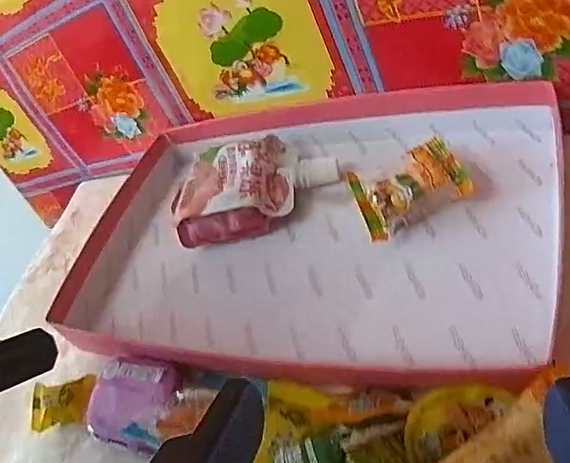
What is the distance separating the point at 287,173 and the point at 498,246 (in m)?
0.133

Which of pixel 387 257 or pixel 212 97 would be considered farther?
pixel 212 97

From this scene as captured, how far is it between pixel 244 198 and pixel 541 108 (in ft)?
0.563

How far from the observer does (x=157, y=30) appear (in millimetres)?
321

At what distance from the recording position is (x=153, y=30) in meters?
0.322

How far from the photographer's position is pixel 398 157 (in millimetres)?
303

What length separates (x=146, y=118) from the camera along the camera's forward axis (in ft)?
1.276

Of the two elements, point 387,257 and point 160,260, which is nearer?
point 387,257

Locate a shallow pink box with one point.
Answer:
(89, 330)

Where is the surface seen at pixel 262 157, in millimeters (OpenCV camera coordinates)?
(-14, -44, 313)

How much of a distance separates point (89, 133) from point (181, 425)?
0.295 metres

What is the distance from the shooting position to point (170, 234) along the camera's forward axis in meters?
0.347

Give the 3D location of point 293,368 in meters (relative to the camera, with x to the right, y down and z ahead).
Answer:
(0.003, 0.054, 0.206)

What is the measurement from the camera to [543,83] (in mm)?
249

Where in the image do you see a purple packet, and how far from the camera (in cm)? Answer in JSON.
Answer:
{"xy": [132, 399], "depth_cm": 24.4}

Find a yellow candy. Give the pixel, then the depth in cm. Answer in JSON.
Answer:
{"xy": [59, 403], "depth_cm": 27.0}

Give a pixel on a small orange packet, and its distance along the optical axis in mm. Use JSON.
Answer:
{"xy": [414, 185], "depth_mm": 252}

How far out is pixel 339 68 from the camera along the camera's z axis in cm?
29.9

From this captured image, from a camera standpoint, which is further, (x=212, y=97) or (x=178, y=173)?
(x=178, y=173)

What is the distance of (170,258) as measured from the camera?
0.331 meters

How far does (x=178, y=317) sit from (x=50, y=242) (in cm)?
19.6

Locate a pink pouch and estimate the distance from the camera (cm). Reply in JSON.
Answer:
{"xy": [234, 189], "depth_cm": 29.6}
